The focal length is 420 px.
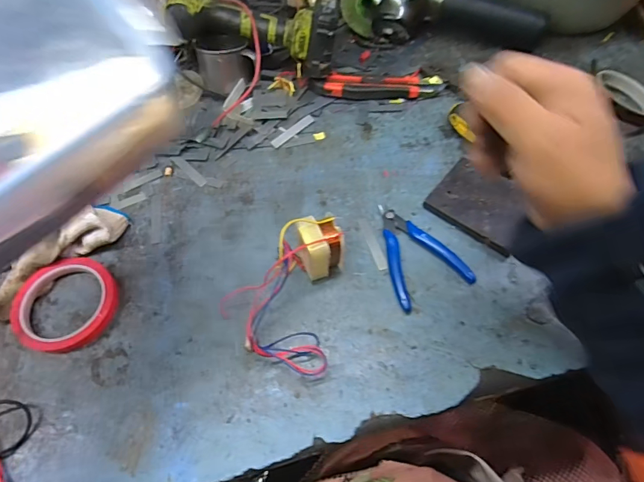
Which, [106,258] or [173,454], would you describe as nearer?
[173,454]

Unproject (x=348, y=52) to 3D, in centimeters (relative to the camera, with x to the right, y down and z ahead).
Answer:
(3.9, -28.1, 63.0)

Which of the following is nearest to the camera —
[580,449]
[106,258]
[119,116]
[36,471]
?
[119,116]

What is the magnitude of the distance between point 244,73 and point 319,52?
0.335ft

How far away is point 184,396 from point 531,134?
35.4cm

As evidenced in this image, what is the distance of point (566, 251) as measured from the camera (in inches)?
10.95

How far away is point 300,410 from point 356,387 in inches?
2.14

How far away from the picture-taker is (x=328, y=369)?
15.43 inches

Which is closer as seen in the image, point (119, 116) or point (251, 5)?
point (119, 116)

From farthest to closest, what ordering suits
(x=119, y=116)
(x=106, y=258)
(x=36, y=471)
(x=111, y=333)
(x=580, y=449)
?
1. (x=580, y=449)
2. (x=106, y=258)
3. (x=111, y=333)
4. (x=36, y=471)
5. (x=119, y=116)

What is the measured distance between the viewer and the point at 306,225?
1.312ft

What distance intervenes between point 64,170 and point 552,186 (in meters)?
0.281

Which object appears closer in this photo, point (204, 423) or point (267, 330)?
point (204, 423)

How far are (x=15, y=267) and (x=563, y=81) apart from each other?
52.0 centimetres

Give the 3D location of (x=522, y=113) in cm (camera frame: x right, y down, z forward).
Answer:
(12.2, -7.8, 25.7)

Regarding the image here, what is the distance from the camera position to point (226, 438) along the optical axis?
36.8cm

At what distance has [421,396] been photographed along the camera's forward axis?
0.372 meters

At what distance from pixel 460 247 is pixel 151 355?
1.093ft

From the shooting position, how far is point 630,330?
272 millimetres

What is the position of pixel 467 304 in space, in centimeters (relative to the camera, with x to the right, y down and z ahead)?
(14.4, 6.3, 41.8)

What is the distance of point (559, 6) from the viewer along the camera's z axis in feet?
1.914

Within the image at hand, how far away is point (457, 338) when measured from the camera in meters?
0.400

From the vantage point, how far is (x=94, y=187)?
0.253m
